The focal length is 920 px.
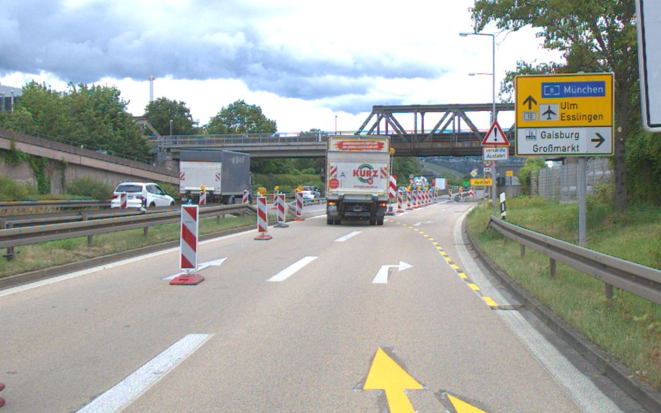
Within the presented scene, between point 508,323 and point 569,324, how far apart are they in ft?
3.36

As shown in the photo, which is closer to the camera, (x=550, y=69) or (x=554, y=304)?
(x=554, y=304)

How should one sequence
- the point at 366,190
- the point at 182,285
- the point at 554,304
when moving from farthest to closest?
the point at 366,190
the point at 182,285
the point at 554,304

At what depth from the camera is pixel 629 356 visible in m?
7.81

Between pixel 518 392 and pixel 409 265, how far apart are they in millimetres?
12169

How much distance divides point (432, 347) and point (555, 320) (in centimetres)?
221

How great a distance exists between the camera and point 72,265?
1778cm

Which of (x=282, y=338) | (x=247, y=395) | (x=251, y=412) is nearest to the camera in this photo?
(x=251, y=412)

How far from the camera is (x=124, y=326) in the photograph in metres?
10.8

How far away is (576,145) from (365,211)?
14927 mm

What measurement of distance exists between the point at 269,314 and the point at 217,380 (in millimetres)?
3967

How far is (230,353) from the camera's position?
9007 millimetres

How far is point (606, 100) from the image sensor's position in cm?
2276

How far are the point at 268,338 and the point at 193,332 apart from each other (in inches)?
36.9

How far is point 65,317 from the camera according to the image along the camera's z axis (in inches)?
461

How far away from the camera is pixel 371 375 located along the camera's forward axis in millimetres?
8065

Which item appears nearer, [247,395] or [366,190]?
[247,395]

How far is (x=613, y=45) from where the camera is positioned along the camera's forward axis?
25.9 metres

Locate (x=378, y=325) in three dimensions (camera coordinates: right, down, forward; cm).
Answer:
(57, 135, 1096)

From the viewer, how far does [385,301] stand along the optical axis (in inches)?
523

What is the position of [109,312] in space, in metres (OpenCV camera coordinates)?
(-2.81, 1.29, 12.02)

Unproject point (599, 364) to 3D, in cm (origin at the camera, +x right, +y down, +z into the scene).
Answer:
(254, 143, 852)

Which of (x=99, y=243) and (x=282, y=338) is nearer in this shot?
(x=282, y=338)
